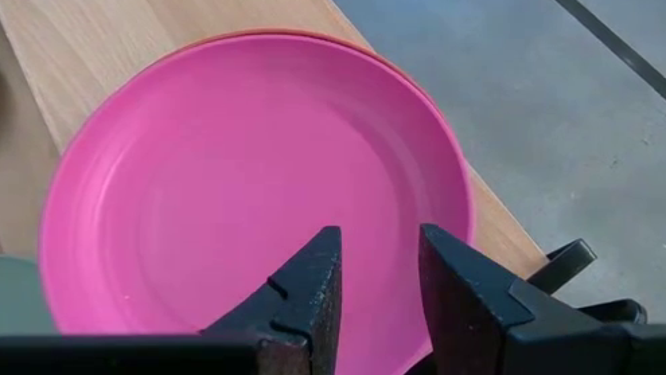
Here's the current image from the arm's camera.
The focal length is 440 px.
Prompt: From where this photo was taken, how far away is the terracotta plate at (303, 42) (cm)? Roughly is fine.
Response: 24 cm.

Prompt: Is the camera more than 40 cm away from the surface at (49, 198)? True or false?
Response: False.

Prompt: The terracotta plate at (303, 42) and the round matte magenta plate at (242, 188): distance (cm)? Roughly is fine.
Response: 9 cm.

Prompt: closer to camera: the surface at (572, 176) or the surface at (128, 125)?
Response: The surface at (128, 125).

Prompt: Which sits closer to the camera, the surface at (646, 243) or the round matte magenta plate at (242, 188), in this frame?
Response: The round matte magenta plate at (242, 188).

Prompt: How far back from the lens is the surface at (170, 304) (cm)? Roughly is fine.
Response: 21 cm.

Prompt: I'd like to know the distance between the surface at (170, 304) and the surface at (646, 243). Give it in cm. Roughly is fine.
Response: 147 cm.

